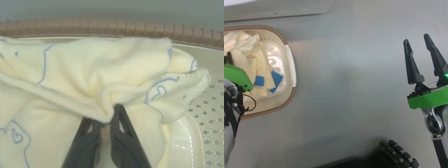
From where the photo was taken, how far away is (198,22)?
0.218 meters

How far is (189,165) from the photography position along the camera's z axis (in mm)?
219

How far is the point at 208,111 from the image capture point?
0.194 meters

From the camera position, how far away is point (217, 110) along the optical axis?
184 mm

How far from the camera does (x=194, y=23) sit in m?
0.220

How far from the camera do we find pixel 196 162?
0.210 metres
